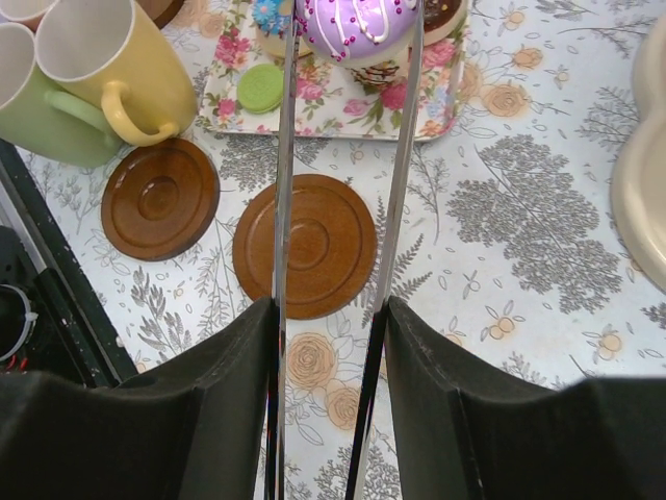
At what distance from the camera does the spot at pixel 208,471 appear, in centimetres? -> roughly 7.0 cm
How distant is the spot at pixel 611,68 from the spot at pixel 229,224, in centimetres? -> roughly 30.6 cm
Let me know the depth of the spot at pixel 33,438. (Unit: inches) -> roughly 1.4 in
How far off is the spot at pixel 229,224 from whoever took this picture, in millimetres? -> roughly 332 mm
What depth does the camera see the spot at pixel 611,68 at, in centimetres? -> roughly 28.9 cm
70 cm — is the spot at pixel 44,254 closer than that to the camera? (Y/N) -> Y
